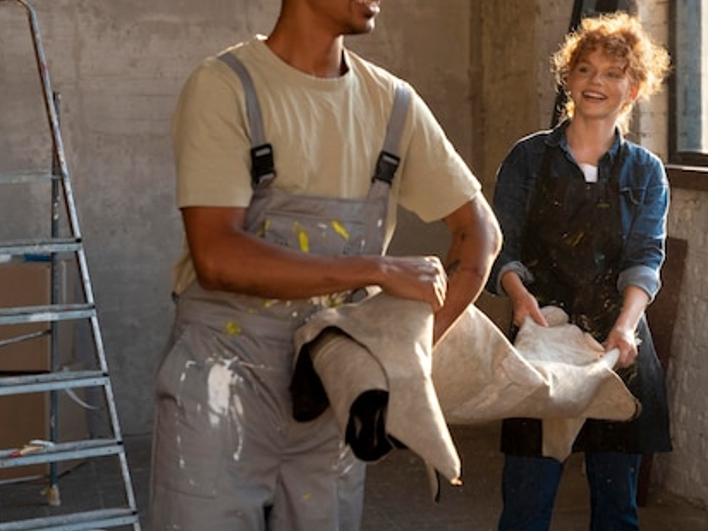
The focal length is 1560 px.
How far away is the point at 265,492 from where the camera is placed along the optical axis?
8.33 feet

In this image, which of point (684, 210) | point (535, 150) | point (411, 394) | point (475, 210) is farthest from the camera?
point (684, 210)

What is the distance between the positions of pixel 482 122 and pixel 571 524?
8.21 ft

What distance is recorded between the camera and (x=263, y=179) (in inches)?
98.1

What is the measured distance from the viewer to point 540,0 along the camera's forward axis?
6645 millimetres

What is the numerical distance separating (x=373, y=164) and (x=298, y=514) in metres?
0.59

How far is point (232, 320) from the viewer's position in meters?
2.53

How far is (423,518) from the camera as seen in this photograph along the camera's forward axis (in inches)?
215

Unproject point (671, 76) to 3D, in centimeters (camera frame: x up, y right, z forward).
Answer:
(71, 119, 579)

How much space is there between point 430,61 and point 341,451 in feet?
16.0

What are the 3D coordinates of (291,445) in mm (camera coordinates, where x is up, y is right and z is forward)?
(-295, -102, 2569)

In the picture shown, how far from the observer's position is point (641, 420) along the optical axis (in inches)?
149

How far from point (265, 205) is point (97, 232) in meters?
4.58

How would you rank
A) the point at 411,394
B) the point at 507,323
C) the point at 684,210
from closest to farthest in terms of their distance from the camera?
1. the point at 411,394
2. the point at 684,210
3. the point at 507,323

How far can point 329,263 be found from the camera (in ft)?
8.06

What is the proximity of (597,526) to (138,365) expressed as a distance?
3.61 meters

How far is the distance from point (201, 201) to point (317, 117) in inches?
9.5

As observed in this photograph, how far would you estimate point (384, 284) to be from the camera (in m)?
2.47

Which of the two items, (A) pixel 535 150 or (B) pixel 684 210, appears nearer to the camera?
(A) pixel 535 150

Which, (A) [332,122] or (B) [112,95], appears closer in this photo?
(A) [332,122]

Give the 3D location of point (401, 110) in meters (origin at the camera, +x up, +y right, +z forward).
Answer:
(0.26, 0.08, 2.63)

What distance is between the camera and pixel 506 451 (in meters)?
3.68
